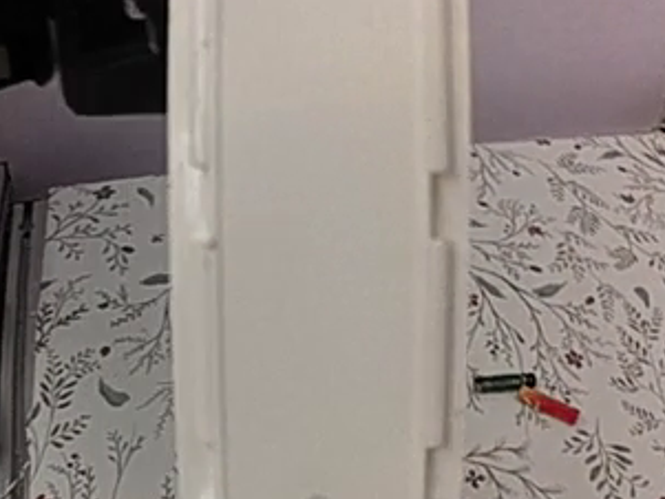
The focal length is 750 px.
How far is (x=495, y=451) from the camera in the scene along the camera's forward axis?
0.447 meters

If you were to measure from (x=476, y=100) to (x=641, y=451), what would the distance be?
411 mm

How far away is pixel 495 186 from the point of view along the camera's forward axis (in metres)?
0.653

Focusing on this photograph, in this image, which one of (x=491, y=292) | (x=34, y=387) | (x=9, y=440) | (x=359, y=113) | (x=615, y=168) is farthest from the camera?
(x=615, y=168)

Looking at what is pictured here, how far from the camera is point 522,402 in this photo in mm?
476

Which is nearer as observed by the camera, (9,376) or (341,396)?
(341,396)

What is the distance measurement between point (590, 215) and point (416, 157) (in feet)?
1.969

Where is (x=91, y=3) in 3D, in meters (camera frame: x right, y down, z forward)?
(-0.050, -0.052, 0.147)

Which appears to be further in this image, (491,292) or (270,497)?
(491,292)

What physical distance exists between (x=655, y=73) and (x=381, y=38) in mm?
816

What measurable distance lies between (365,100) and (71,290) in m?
0.508

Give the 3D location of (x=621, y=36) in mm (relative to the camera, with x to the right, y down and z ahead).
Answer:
(306, -226, 737)

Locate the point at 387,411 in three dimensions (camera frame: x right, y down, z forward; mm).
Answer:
(5, 16, 72)

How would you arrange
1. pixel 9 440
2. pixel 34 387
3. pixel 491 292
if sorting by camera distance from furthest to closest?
pixel 491 292 → pixel 34 387 → pixel 9 440

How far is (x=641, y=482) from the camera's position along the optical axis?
0.432 metres

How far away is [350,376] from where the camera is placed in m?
0.072

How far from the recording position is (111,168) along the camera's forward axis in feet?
2.207

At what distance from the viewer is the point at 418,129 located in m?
0.070

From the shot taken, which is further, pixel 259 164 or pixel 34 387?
pixel 34 387

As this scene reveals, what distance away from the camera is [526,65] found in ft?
2.399

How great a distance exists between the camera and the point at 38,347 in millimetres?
492

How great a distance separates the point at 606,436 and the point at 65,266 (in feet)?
1.343

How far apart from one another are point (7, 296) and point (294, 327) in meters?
0.514
